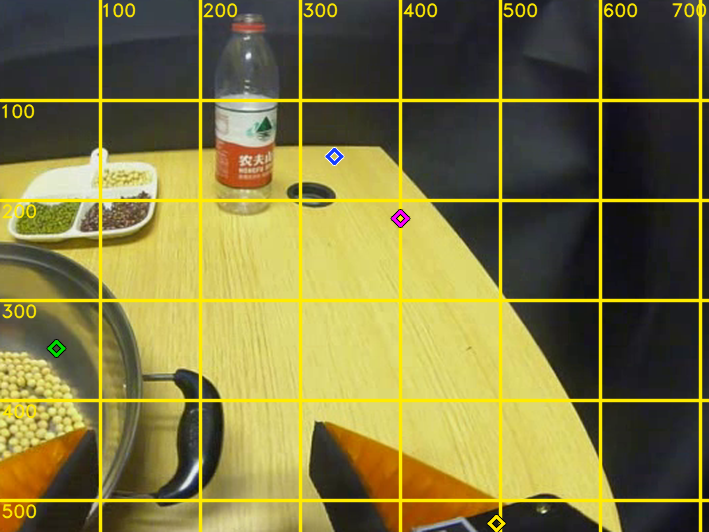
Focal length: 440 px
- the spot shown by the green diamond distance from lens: 229 millimeters
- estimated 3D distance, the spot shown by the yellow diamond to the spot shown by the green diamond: 274 millimeters
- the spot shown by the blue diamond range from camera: 618 millimeters
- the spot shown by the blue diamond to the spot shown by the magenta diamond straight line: 185 millimeters
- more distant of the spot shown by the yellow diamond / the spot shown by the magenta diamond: the spot shown by the magenta diamond
